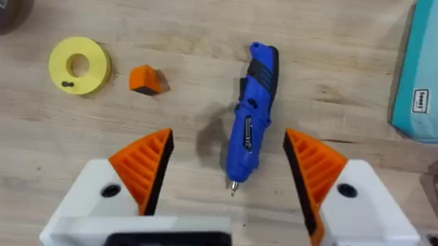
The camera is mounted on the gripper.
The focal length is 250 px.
1. Check the length of the screwdriver seen at (253, 113).
around 20.1 cm
2. How wide does the screwdriver seen at (253, 113) measure?
around 5.4 cm
